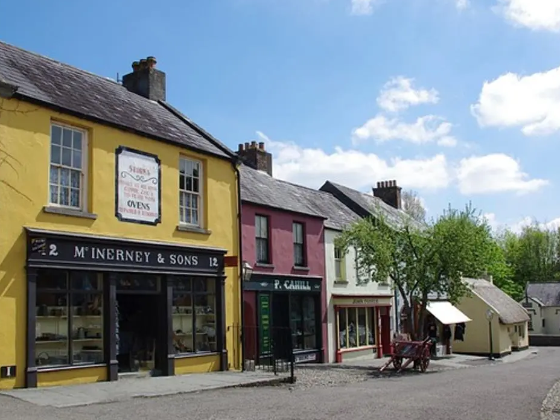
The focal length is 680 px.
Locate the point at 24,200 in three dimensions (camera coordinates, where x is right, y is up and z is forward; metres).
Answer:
(-5.40, 0.21, 14.63)

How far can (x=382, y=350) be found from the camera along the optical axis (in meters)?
31.4

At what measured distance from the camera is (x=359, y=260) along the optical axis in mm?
29835

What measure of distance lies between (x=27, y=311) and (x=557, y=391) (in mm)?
13108

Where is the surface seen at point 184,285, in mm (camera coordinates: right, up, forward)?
(-2609, -2082, 18873)

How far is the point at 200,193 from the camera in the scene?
19.9 m

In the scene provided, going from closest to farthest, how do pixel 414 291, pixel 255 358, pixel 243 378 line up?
pixel 243 378, pixel 255 358, pixel 414 291

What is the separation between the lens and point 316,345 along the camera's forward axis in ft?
87.0

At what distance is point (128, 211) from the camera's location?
17.2 metres

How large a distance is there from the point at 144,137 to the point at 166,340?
5.34 m

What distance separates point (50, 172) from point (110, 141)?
190 centimetres

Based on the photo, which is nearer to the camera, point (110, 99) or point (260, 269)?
point (110, 99)

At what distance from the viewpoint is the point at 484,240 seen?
26973 mm

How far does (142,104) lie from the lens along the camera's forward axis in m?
20.9

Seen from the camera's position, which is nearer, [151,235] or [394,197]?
[151,235]

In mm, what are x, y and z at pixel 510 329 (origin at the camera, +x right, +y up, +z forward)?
(15198, -7889, 44580)

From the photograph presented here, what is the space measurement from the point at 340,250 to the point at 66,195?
1495 cm

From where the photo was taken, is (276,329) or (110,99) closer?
(110,99)

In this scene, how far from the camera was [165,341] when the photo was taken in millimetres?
17855

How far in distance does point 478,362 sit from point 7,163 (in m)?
24.3

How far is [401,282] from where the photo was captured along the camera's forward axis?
2717cm

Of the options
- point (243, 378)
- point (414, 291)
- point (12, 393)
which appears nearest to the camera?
point (12, 393)

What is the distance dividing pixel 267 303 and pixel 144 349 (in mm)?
6432
